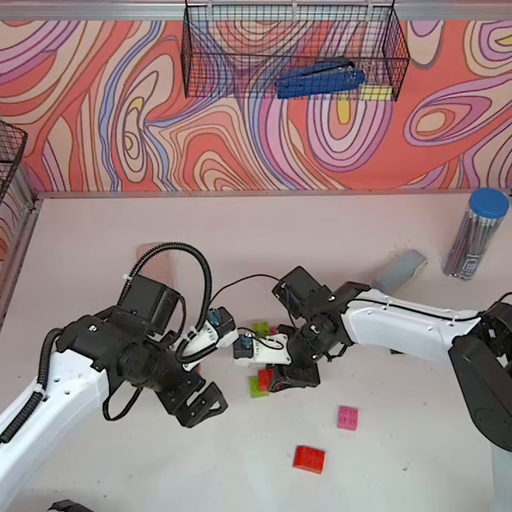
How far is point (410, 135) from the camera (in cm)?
115.7
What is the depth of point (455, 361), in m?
0.51
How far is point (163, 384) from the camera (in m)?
0.67
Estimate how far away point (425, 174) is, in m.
1.24
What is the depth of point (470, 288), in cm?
106.5
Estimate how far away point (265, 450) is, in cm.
85.7
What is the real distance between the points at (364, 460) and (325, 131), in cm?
67.2
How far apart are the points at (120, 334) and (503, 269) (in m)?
0.84
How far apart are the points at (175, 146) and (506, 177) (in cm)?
79.5
